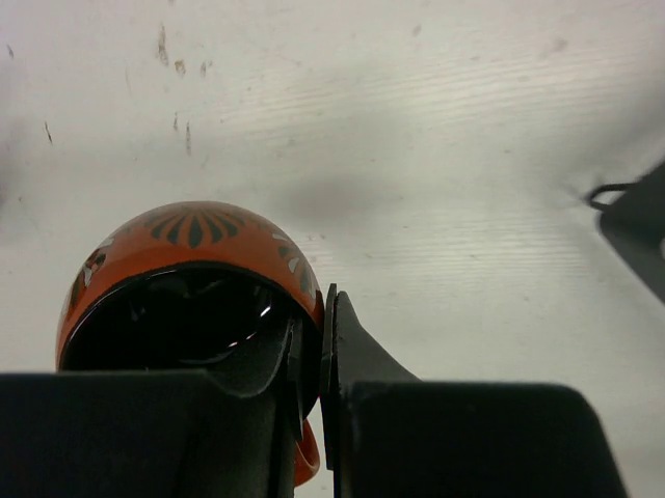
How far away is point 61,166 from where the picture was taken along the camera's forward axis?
25.6 centimetres

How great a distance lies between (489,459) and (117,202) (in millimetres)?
277

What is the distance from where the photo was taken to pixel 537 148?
0.224 m

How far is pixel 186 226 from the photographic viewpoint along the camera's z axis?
12.2 centimetres

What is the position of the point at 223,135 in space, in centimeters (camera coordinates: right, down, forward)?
(-6.8, -6.9, 24.0)

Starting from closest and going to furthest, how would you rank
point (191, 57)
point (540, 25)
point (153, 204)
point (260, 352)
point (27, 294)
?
point (260, 352)
point (540, 25)
point (191, 57)
point (153, 204)
point (27, 294)

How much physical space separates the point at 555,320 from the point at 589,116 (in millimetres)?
121

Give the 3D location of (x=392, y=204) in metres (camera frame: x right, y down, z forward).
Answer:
(0.032, -0.028, 0.242)

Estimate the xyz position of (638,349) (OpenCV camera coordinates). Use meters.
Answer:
(0.189, 0.061, 0.253)

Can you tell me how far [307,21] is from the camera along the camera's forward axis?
8.54 inches

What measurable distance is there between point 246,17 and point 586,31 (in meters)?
0.178

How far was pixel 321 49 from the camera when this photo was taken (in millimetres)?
220

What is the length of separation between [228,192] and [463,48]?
157mm

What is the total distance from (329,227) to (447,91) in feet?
0.334

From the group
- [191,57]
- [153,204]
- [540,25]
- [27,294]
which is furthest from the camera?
[27,294]

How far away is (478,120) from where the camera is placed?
22.3 cm

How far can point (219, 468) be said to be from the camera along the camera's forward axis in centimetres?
4.4

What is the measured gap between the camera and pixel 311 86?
0.744ft

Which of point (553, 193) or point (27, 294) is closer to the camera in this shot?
point (553, 193)

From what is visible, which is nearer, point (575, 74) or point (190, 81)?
point (575, 74)

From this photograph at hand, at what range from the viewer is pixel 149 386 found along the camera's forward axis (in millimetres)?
39

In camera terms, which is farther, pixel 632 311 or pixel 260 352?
pixel 632 311
